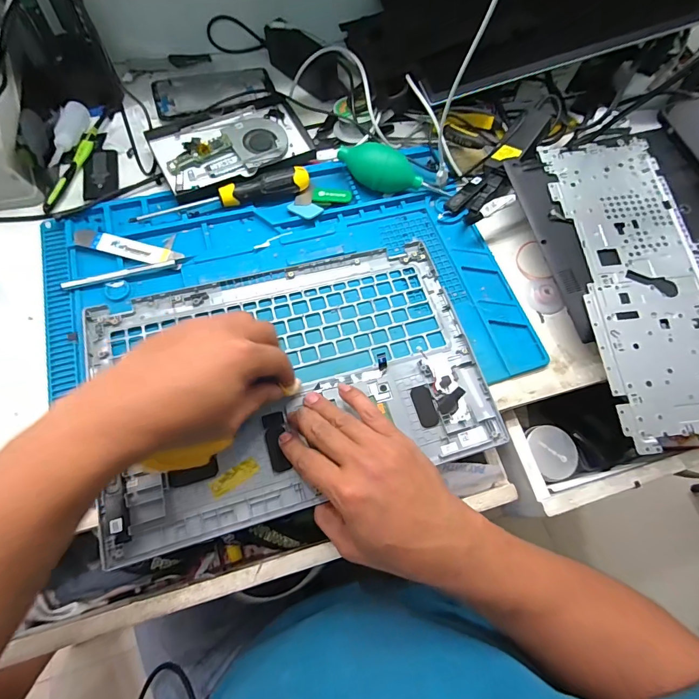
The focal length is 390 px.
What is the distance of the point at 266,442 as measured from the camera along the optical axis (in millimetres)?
356

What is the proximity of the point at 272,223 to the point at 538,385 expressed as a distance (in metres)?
0.342

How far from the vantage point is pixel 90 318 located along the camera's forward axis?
37.9cm

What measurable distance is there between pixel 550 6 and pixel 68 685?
1.539 meters

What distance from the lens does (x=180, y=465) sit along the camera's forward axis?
326mm

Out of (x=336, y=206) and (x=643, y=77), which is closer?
(x=336, y=206)

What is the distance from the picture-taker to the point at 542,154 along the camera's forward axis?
46.9cm

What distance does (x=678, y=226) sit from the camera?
43.3 centimetres

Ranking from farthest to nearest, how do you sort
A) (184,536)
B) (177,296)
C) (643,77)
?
(643,77) → (177,296) → (184,536)

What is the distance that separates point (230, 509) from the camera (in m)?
0.334

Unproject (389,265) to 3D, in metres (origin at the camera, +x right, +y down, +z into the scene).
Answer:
(0.045, -0.096, 0.444)

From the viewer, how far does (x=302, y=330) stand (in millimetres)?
404

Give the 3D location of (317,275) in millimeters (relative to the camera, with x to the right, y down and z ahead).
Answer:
(-36, -81, 427)

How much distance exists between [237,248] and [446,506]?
1.090ft

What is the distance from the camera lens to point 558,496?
1.279ft

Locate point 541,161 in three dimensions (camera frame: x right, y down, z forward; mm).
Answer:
(229, -225, 468)

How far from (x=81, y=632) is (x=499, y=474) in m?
0.386

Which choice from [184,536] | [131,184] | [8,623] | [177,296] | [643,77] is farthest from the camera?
[643,77]

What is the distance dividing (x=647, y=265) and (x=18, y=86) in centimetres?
71.2

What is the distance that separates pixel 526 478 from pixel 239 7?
2.272 feet

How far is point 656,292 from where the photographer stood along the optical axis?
0.407 meters

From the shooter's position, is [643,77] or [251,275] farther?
[643,77]

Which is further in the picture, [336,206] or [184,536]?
[336,206]
